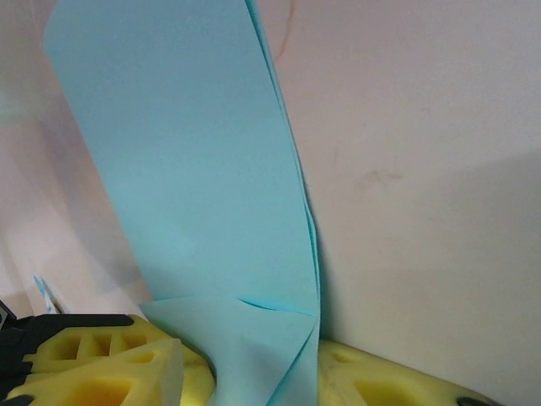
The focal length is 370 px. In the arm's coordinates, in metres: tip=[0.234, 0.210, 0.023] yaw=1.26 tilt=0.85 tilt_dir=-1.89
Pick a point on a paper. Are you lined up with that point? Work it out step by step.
Paper: at (170, 85)
Spot straight below the gripper: (278, 334)
Error right in the image ≈ -0.045 m
Error up in the image ≈ 0.061 m
Image right, in the arm's axes = (cos(yaw), sin(yaw)) = (cos(1.26), sin(1.26)) = (0.306, 0.952)
Image up, in the arm's axes = (-sin(yaw), cos(yaw)) = (-0.952, 0.306)
Move = error right * image right + error up * image up = -0.045 * (0.306, 0.952) + 0.061 * (-0.952, 0.306) = (-0.072, -0.024) m
Goal = tip + move = (0.234, 0.210) + (-0.072, -0.024) = (0.162, 0.186) m
Distance to move = sqrt((-0.072)^2 + (-0.024)^2) = 0.076 m
Lined up (within 0.02 m)? 0.076 >= 0.02, so no
